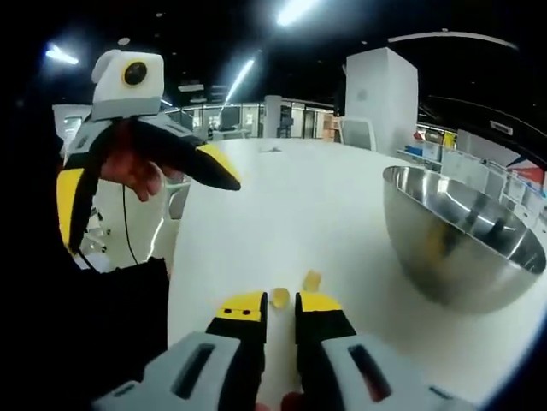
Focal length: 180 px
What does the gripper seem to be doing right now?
It seems to be reaching to pick up a small yellowish piece.
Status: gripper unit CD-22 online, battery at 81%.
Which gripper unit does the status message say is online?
CD-22
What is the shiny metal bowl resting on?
The metal bowl is resting on the white table.
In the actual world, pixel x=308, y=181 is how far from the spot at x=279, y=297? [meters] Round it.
They're about 0.30m apart.
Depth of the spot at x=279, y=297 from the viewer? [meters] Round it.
It's about 0.12m away.
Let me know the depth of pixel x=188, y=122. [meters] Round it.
Roughly 5.50m from the viewpoint.
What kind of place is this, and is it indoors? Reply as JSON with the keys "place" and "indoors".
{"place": "large open office or lab-like room", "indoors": true}
